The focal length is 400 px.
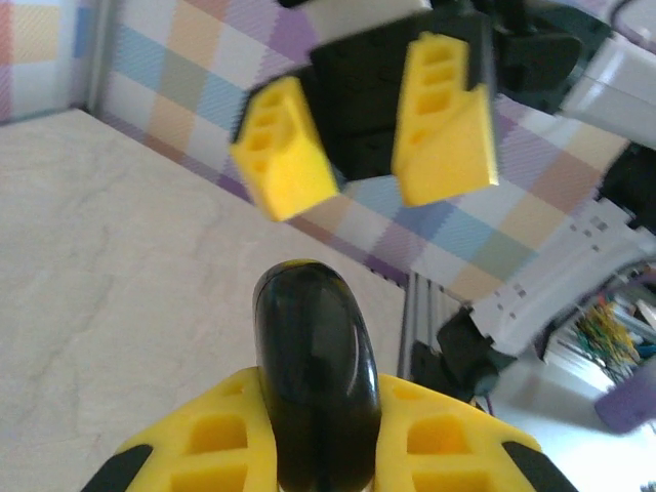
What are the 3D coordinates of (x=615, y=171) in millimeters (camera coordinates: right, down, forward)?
(299, -77, 406)

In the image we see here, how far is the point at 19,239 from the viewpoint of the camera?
474 mm

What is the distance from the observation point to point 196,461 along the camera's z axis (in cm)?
5.8

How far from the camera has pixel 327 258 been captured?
73.7cm

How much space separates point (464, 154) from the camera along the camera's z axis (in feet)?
0.402

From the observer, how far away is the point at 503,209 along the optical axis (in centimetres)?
74.3

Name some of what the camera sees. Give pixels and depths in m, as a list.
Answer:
- black charging case (313,369): 0.066 m

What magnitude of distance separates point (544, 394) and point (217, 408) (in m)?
0.792

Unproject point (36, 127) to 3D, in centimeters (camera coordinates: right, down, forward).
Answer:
(-46.9, -19.7, 65.4)

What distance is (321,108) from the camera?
7.42 inches

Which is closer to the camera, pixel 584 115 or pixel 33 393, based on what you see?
pixel 584 115

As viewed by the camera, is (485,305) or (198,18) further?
(198,18)

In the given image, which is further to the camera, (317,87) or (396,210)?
(396,210)

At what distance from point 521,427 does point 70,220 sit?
2.351ft

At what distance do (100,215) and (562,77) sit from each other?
56.4cm

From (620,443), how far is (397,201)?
1.893ft

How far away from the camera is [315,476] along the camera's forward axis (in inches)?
2.72

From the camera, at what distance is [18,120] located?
2.220 feet
